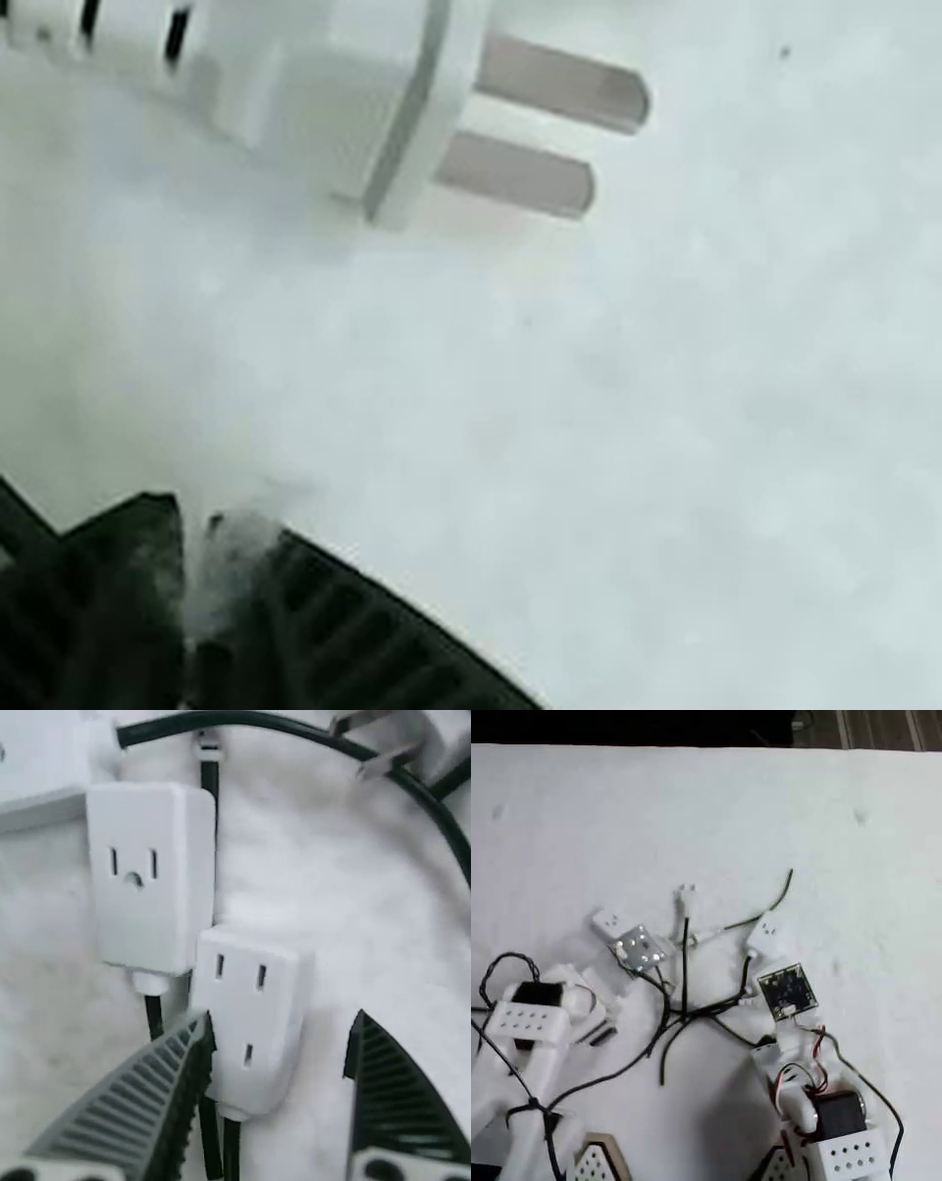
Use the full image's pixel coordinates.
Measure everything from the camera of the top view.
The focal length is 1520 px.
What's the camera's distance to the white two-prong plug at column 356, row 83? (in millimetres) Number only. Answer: 128
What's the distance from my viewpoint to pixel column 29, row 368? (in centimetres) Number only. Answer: 13.5
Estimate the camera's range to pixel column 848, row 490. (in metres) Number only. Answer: 0.149
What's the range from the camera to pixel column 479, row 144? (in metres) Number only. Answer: 0.141
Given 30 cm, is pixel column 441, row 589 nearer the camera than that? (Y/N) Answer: Y
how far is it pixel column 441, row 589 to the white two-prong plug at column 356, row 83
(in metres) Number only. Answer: 0.046
